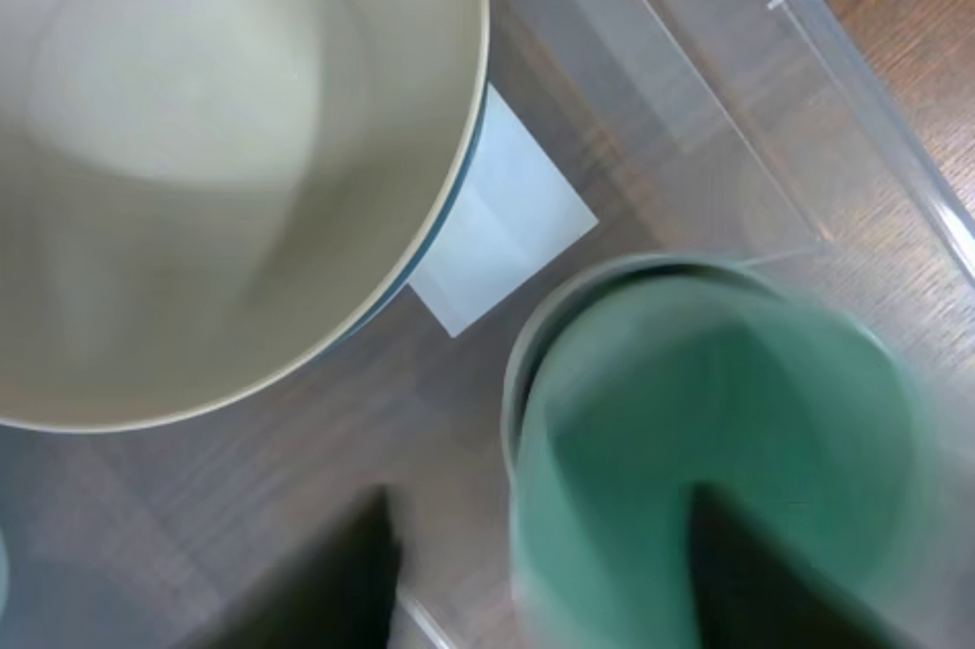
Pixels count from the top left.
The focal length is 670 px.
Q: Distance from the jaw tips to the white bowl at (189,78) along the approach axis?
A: Roughly 16 cm.
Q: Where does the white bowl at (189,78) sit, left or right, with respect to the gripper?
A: Left.
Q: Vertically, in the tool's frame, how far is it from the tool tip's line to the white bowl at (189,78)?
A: Up by 4 cm.
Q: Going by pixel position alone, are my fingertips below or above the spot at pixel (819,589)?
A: Above.
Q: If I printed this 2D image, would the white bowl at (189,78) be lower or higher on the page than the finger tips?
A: Higher.
